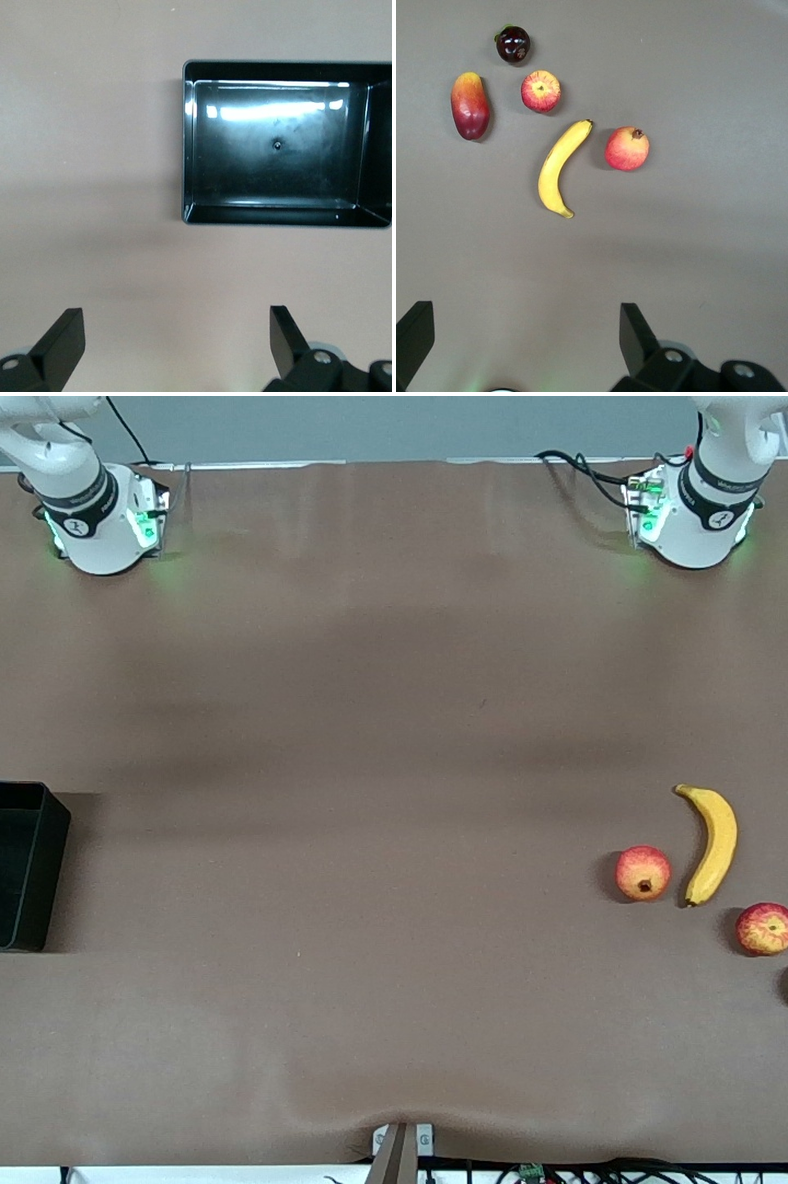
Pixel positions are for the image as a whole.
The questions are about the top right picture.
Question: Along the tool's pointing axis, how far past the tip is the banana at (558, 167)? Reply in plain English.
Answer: 43.6 cm ahead.

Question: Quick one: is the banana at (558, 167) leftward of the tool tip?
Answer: No

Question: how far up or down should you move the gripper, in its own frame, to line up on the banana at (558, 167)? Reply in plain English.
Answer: Estimate: 8.5 cm up.

